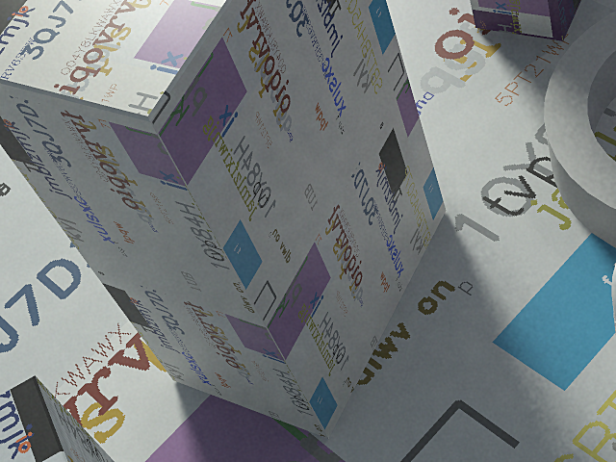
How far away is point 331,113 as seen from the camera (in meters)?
0.344

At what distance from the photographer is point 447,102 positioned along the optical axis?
471 mm

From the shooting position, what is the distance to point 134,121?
0.898 ft

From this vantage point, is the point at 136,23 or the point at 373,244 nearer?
the point at 136,23

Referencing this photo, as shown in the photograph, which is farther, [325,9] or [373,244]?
[373,244]

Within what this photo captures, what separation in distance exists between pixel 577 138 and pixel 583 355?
0.076 m

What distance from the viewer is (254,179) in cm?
31.6

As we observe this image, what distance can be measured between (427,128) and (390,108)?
91 mm

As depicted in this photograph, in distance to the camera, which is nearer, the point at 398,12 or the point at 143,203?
the point at 143,203

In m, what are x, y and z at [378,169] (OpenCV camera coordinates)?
(0.022, -0.019, 0.381)

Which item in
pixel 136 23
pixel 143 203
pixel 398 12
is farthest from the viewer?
pixel 398 12

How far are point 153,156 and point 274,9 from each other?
5.1cm

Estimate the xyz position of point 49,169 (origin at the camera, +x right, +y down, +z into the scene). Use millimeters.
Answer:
(-69, -16, 321)

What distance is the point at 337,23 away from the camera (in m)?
0.334

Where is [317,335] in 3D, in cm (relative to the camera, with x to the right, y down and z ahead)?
(0.3, 3.2, 37.2)

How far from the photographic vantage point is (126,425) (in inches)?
16.69

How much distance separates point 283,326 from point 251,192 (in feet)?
0.171

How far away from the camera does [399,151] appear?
39.2cm

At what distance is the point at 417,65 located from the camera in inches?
19.13

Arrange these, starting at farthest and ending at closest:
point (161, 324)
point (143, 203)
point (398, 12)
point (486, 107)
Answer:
1. point (398, 12)
2. point (486, 107)
3. point (161, 324)
4. point (143, 203)

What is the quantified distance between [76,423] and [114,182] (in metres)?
0.097

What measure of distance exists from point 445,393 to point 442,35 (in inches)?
6.42

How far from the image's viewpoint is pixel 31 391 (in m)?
0.346
